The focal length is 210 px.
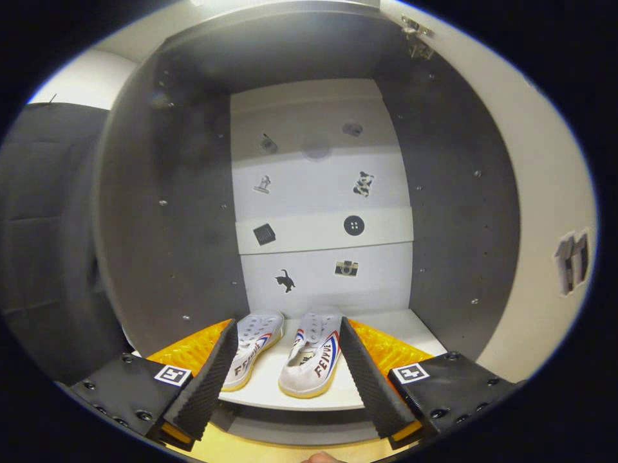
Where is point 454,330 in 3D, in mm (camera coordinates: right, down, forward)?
(201, 148, 201)

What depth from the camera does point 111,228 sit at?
0.121m

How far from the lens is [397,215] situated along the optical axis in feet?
1.209

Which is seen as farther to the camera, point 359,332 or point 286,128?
point 286,128

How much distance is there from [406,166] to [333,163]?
14.2 cm

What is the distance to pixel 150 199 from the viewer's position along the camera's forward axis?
0.174 m

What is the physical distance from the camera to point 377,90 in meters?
0.360

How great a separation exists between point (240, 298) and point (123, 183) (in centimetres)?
30.2

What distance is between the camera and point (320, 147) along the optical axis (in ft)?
1.253

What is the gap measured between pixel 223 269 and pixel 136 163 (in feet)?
0.750

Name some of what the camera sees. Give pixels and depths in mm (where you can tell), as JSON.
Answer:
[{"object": "open cabinet door", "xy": [544, 212]}, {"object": "shoe cabinet", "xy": [164, 212], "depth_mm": 196}, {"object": "hinge", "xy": [415, 32]}, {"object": "light wooden floor", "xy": [261, 453]}, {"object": "dark padded wall", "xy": [42, 218]}]

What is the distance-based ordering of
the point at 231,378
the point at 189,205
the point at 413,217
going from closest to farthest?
the point at 231,378 → the point at 189,205 → the point at 413,217

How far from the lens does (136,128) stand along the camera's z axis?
138 mm

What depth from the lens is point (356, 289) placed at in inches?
14.96

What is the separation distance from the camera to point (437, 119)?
198 mm

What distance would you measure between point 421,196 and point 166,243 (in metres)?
0.375

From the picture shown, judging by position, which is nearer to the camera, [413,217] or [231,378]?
[231,378]

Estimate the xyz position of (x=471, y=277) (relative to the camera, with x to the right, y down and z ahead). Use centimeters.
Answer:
(19.1, 5.8, 18.6)
